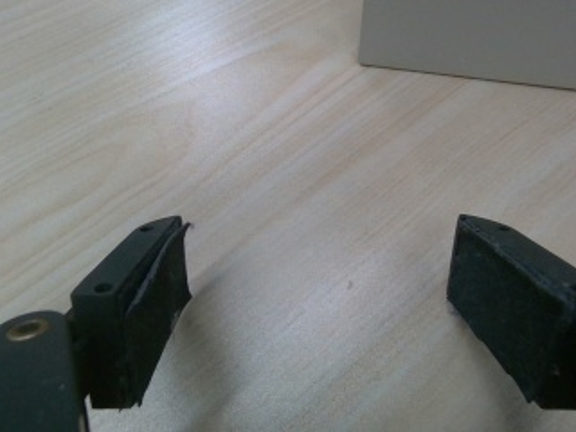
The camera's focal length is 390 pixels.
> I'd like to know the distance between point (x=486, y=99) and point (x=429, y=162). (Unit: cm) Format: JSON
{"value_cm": 3.8}
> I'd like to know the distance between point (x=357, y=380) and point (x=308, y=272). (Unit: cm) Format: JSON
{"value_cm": 3.1}
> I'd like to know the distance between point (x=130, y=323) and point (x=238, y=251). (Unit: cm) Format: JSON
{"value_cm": 5.4}
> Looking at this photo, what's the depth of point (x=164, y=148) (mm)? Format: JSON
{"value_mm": 140}
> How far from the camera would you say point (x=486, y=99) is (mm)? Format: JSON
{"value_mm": 143}
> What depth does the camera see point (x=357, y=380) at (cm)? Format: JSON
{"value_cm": 9.7}
